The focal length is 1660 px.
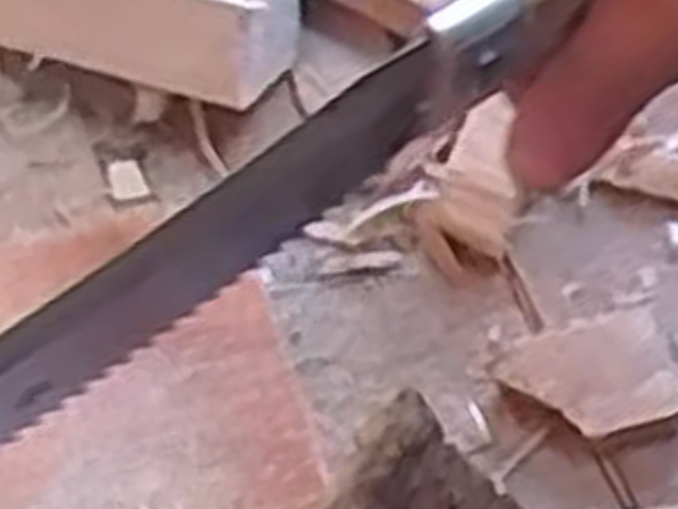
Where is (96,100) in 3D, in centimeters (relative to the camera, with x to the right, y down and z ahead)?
(-6.9, -4.3, 46.8)

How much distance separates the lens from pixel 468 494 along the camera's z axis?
0.353 metres

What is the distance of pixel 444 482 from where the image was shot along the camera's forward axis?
1.147ft

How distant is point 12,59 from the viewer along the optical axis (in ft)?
1.500

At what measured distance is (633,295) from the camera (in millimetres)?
428

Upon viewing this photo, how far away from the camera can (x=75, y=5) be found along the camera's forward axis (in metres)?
0.439

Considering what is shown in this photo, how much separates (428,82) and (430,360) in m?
0.135

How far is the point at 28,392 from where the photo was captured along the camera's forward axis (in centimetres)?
29.2

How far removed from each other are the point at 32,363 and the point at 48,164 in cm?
18.3

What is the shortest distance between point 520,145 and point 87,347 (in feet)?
0.312

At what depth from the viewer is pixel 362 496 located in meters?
0.326

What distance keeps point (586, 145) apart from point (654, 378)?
96mm

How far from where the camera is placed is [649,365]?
399 millimetres

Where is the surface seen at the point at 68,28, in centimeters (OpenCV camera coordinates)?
(-7.2, -6.0, 44.4)

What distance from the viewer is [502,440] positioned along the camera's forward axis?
403 millimetres

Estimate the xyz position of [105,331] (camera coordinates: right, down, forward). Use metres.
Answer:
(-0.041, 0.013, 0.290)
